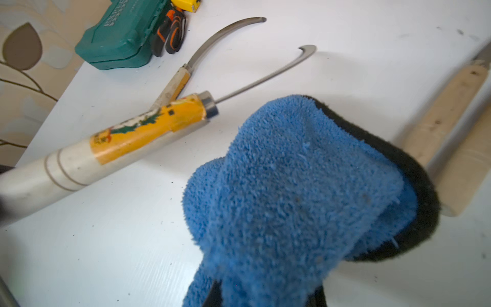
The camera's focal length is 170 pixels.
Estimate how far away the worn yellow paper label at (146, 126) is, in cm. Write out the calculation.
True size: about 2.0 cm
Opposite edges: (141, 114), (153, 140)
Apparent size = sqrt((153 - 141)^2 + (140 - 114)^2) = 29 px
Distance = focal length * true size / apparent size = 170 * 2.0 / 29 = 11.7 cm
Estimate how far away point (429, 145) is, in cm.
15.3
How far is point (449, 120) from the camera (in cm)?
15.8
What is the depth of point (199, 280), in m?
0.069
